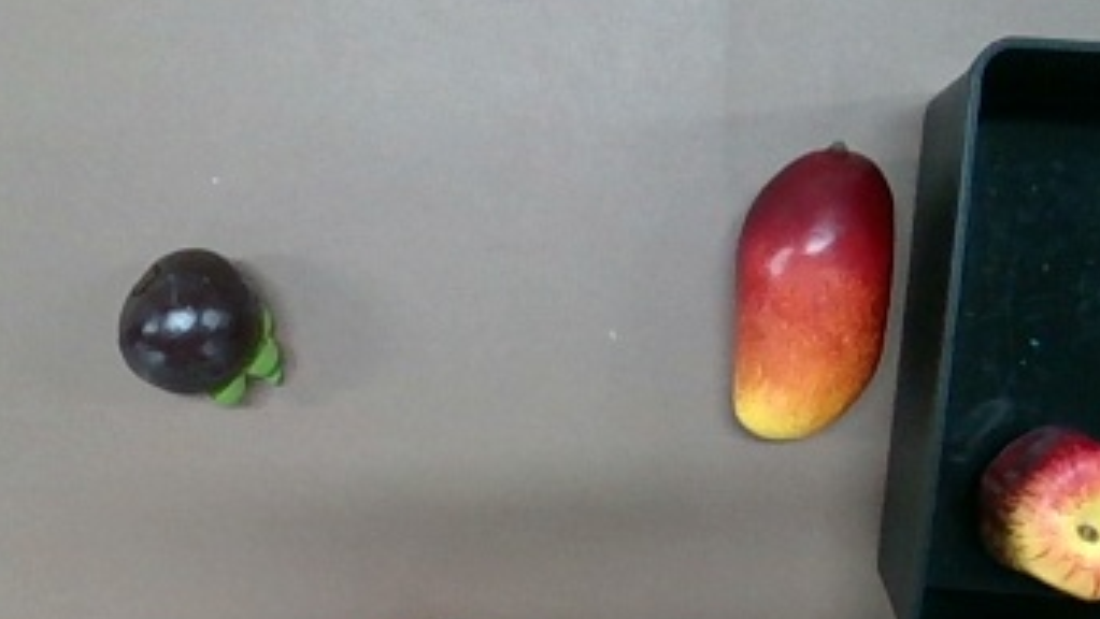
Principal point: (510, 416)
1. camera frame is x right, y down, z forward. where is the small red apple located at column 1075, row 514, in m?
(0.225, 0.039, 0.495)
